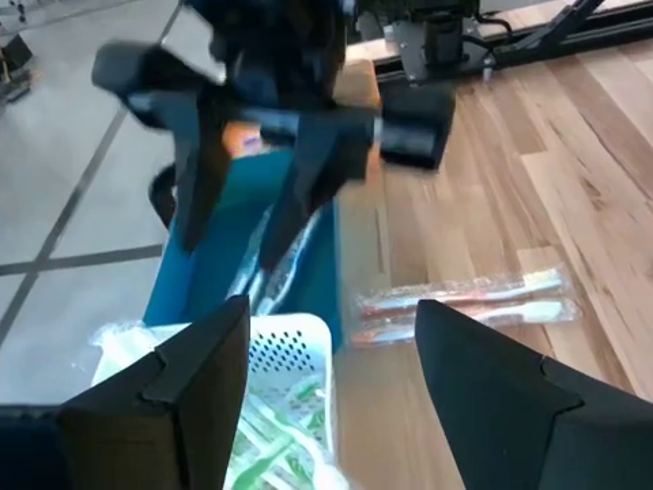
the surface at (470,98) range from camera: 0.645 m
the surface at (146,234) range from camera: 1.926 m
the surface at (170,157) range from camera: 2.324 m
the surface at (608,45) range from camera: 0.658 m
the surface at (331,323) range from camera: 0.434 m
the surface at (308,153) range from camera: 0.208 m
